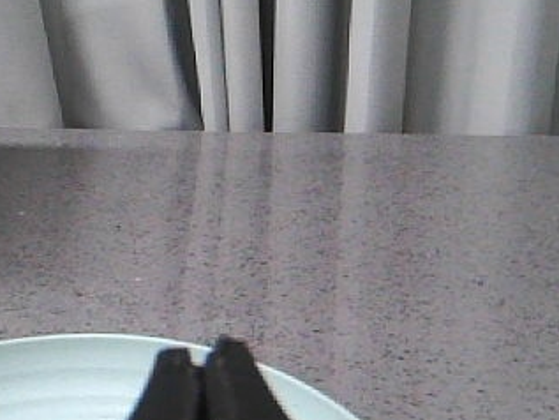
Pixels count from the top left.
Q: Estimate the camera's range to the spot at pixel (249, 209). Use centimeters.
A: 51.0
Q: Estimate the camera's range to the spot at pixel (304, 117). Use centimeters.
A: 68.7
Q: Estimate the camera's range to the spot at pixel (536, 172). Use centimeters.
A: 58.9
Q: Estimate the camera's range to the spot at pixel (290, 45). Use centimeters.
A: 66.6
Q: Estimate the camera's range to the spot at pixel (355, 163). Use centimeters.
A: 59.9
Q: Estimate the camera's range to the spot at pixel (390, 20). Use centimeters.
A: 65.9
